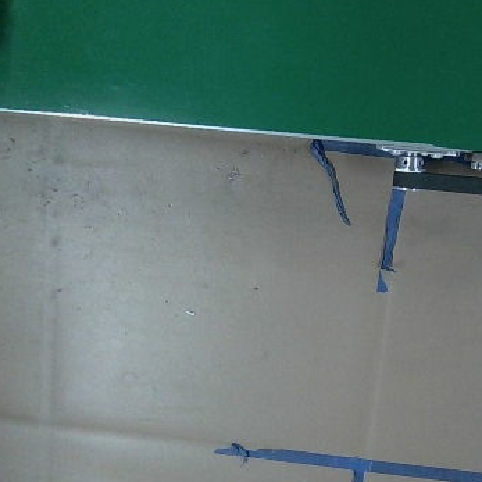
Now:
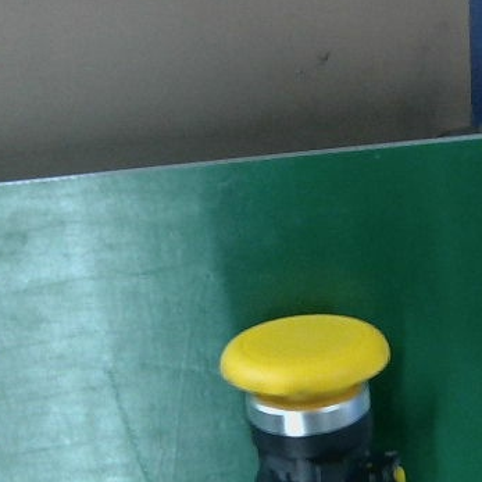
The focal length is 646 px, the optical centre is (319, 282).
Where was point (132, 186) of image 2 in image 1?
out of view
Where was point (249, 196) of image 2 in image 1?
out of view
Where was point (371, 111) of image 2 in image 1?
out of view
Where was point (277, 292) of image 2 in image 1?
out of view
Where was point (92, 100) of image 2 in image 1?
out of view
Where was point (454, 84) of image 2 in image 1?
out of view
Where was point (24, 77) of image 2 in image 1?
out of view
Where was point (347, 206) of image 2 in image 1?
out of view
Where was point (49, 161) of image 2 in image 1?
out of view
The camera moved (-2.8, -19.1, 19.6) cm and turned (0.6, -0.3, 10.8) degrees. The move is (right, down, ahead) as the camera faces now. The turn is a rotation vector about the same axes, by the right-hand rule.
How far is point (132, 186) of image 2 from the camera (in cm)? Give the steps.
In image 1: out of view, so can't triangulate
Estimated depth: about 16.4 cm
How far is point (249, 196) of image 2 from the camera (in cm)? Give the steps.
In image 1: out of view, so can't triangulate
Estimated depth: about 16.4 cm
